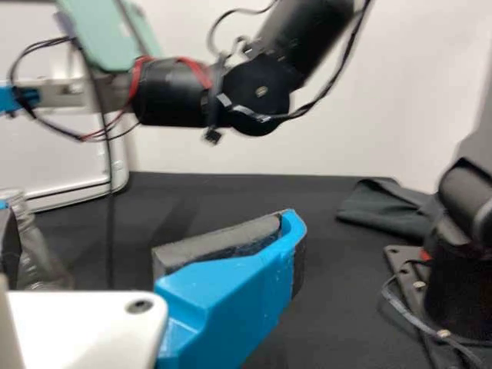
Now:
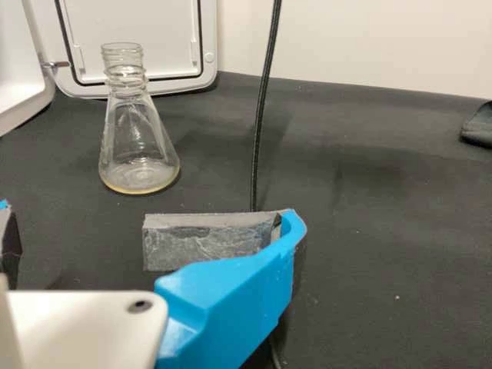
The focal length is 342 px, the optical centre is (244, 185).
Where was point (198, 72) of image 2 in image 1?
[108, 179]
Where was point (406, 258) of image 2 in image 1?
[274, 351]
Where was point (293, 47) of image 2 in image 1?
[198, 147]
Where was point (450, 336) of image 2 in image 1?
out of view
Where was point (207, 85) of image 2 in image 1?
[120, 188]
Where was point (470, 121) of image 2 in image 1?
[346, 200]
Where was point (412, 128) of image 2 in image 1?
[298, 213]
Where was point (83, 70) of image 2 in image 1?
out of view
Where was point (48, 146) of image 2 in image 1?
out of view
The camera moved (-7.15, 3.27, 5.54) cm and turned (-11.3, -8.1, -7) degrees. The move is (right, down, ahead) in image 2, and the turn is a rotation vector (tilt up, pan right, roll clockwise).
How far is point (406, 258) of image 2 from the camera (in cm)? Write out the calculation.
In image 1: (274, 351)
Lens distortion: small
With the camera's turn undone = (274, 351) rotated by (11.3, 8.1, 7) degrees = (304, 281)
Parallax in x = 304 - 406 = -102 px
Pixels from centre = 304 - 244 = 60 px
Depth = (focal length × move right - pixels from centre × move ahead) / parallax = (342 × (-7.15) - 60 × 5.54) / (-102) = (-2445.3 - 332.4) / (-102) = -2777.7 / (-102) = 27.2 cm
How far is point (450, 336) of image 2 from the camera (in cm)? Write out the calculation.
In image 1: out of view, so can't triangulate
Estimated depth ≈ 22.1 cm
